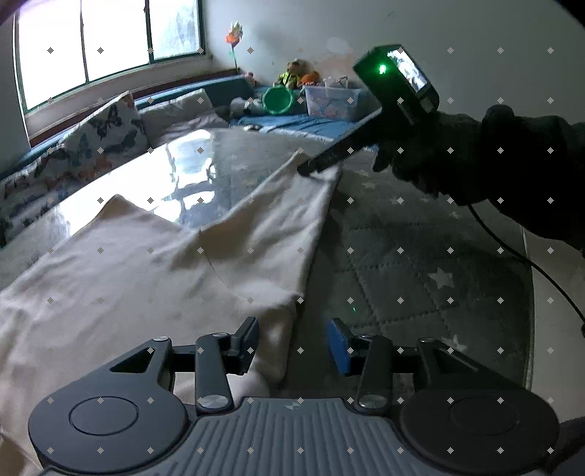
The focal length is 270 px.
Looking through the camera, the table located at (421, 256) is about 9 in away.
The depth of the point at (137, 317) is 7 in.
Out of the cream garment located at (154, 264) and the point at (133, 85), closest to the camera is the cream garment located at (154, 264).
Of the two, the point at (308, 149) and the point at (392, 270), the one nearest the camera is the point at (392, 270).
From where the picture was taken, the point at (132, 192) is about 14 in away.
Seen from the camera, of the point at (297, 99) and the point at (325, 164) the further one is the point at (297, 99).
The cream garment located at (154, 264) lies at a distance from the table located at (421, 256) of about 9 in.
